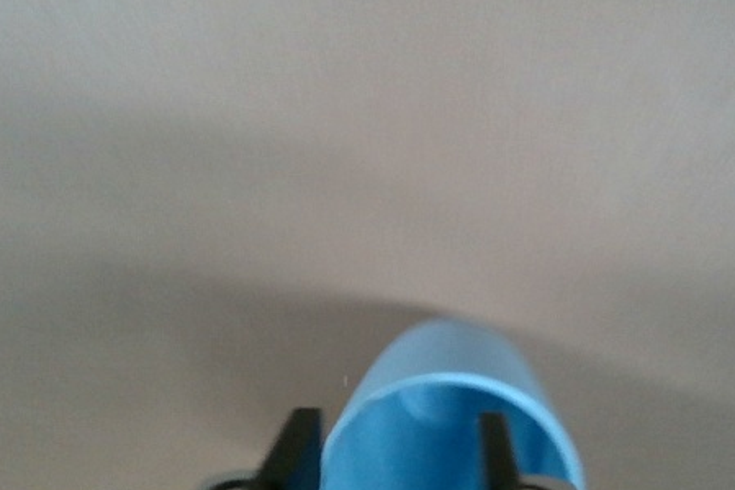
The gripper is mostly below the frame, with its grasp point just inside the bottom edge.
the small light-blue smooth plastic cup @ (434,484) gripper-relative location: right: 0.9cm; down: 4.3cm; forward: 7.6cm
